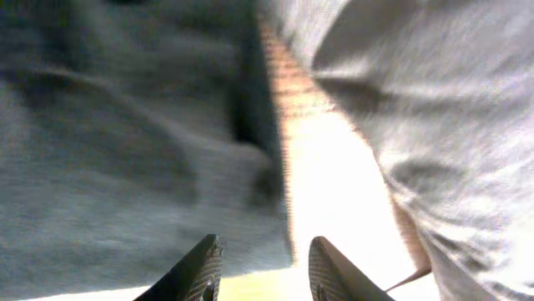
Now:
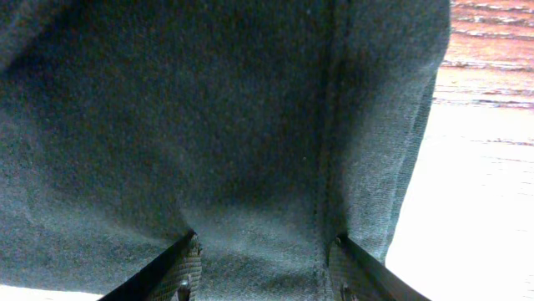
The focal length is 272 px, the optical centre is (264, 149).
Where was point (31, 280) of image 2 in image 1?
out of view
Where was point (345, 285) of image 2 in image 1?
on the gripper
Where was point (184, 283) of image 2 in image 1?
on the gripper
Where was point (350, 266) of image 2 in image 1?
on the gripper
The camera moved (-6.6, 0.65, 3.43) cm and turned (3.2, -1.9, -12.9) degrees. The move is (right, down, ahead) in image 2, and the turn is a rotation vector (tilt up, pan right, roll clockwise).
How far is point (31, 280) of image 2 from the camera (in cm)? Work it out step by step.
Same point in image 1: out of view, so can't triangulate
Estimated depth ≈ 11.6 cm
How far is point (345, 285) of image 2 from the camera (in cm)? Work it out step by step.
Same point in image 1: it moves with the camera, so can't triangulate
Estimated depth ≈ 8.0 cm
